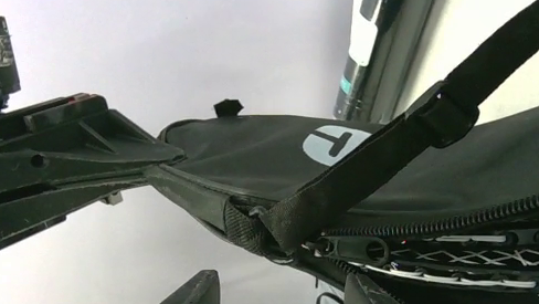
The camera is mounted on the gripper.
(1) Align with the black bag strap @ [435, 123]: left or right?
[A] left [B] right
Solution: B
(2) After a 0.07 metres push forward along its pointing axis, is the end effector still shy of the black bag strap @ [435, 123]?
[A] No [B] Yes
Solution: A
